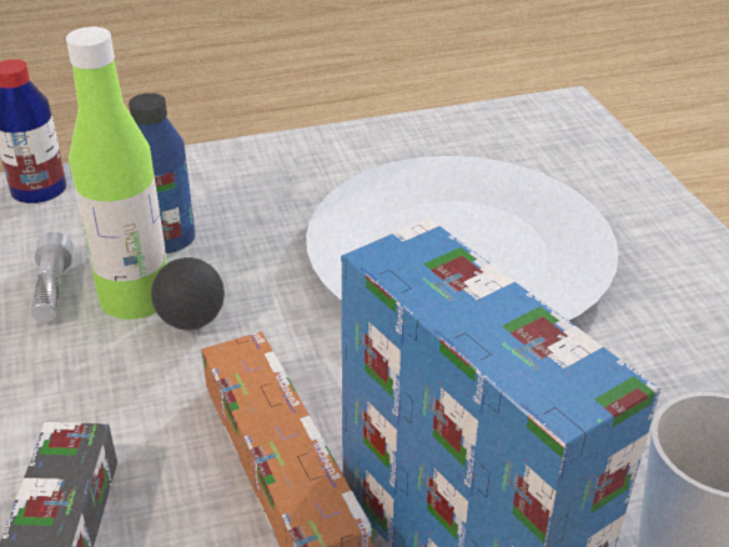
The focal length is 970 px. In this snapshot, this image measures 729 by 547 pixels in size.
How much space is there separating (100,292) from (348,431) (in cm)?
28.1

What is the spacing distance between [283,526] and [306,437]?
66mm

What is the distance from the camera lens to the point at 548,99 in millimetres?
1074

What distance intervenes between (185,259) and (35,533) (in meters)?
0.255

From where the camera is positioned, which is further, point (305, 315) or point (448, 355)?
point (305, 315)

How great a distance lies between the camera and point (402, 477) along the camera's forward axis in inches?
22.05

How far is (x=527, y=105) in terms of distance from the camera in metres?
1.063

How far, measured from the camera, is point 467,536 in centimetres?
52.0

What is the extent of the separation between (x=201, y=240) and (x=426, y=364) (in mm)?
423

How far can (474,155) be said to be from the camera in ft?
3.221

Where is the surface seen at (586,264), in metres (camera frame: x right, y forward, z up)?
(0.185, 0.822, 0.008)

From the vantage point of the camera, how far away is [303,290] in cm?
81.2

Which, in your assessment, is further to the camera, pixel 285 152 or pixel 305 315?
pixel 285 152

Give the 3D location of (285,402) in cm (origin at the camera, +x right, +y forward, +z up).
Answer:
(-5.3, 65.2, -8.7)

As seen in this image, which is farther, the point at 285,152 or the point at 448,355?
the point at 285,152

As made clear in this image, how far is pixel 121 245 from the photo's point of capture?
0.734 metres

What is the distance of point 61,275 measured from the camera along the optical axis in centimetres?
80.0

